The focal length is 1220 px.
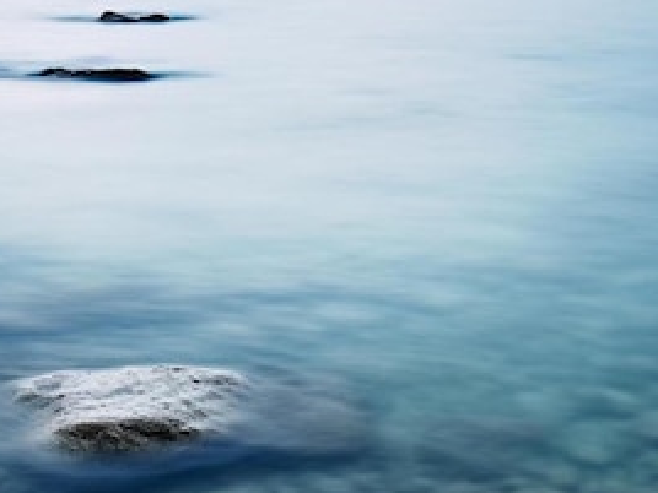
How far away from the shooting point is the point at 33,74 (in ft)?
66.2

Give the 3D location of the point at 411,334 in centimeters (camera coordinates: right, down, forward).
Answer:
(46, 50, 701)

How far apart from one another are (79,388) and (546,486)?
6.83 ft

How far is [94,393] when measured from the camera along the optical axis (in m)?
5.38

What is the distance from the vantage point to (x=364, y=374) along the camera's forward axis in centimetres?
626

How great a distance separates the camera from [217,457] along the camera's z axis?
492 cm

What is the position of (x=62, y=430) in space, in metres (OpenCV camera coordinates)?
(-1.11, 0.77, 4.98)

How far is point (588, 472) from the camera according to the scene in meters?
5.10

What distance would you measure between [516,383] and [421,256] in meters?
2.85

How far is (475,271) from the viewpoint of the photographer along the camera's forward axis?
8.62 meters

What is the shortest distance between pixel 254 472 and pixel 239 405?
709mm

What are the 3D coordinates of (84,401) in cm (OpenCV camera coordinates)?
(-108, 68, 528)

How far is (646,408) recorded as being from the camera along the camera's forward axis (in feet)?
19.4

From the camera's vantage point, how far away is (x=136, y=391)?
211 inches

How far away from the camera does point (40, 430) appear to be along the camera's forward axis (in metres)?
5.10
